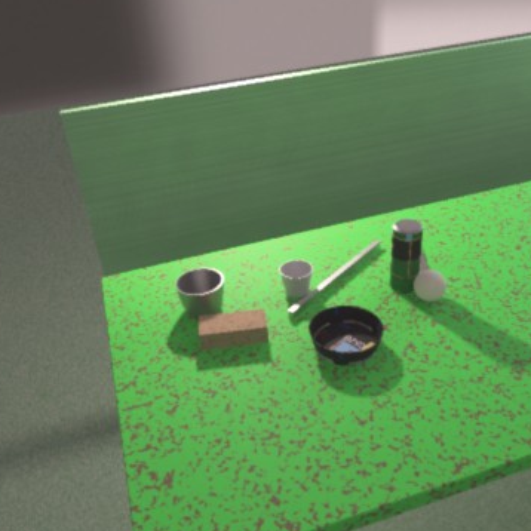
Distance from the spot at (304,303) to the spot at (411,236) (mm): 223
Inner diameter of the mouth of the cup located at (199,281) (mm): 83
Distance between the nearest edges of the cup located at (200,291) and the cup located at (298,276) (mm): 107
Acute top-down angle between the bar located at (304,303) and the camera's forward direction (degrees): 43
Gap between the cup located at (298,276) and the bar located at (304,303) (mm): 13
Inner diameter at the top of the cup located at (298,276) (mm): 60
